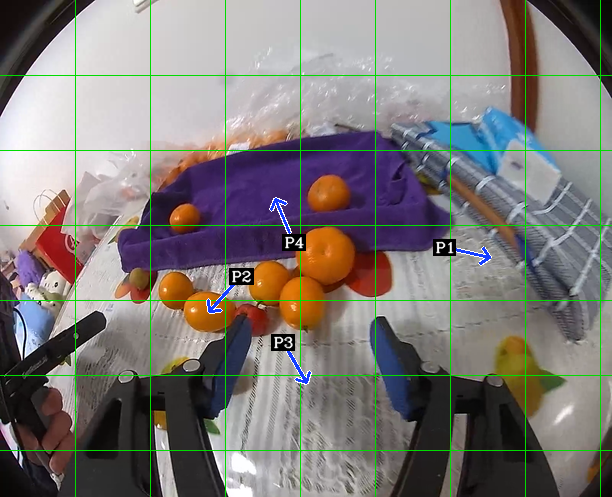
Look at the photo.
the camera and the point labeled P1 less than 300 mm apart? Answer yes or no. Yes
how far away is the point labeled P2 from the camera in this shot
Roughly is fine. About 158 mm
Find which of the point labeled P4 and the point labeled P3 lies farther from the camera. The point labeled P4
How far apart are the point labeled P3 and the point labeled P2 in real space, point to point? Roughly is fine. About 85 mm
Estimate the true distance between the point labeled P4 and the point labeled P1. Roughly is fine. About 240 mm
